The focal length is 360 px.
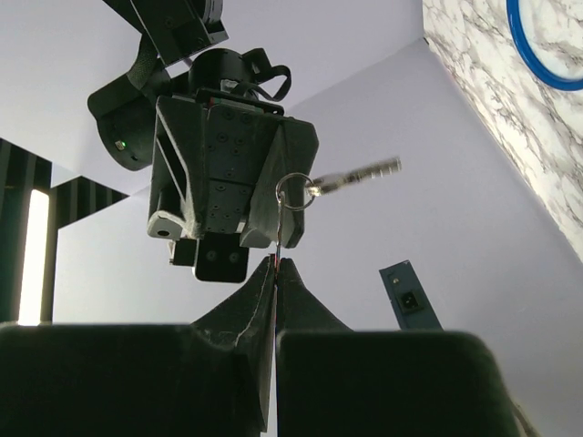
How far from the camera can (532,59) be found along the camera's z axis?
0.480 meters

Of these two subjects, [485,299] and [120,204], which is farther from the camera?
[120,204]

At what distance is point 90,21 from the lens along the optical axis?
0.625 metres

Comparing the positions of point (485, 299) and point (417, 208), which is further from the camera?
point (417, 208)

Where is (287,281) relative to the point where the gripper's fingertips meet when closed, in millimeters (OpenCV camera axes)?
(4, 0, -36)

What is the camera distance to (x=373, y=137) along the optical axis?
857 millimetres

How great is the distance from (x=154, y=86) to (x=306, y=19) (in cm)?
62.2

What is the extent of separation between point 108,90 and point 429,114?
2.424 ft

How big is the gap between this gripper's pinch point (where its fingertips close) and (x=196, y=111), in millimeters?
89

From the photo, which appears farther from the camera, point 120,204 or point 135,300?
point 120,204

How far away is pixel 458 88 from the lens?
2.657ft

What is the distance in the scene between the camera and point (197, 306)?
869 millimetres

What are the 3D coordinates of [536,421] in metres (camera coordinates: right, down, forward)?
(0.394, 0.325, 0.575)

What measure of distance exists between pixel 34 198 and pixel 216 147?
2551 mm

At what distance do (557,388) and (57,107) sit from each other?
1.078 m

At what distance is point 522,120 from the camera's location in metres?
0.591

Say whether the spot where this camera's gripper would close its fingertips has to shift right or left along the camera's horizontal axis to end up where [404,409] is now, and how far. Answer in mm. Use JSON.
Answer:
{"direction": "right", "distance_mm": 16}

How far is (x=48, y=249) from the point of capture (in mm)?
2169

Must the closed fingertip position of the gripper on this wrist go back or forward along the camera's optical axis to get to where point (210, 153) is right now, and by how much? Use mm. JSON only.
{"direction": "forward", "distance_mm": 56}

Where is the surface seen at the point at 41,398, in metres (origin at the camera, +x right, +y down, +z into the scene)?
(-0.022, 0.015, 0.030)

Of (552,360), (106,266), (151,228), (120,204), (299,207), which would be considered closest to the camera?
(299,207)

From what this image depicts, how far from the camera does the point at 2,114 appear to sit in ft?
2.378

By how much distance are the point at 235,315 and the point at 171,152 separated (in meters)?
0.124

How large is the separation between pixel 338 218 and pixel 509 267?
0.354m

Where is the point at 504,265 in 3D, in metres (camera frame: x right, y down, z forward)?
(0.399, 0.081, 0.671)

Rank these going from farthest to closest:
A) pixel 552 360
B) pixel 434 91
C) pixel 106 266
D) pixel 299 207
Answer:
pixel 106 266
pixel 434 91
pixel 552 360
pixel 299 207

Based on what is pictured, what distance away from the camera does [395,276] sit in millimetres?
479
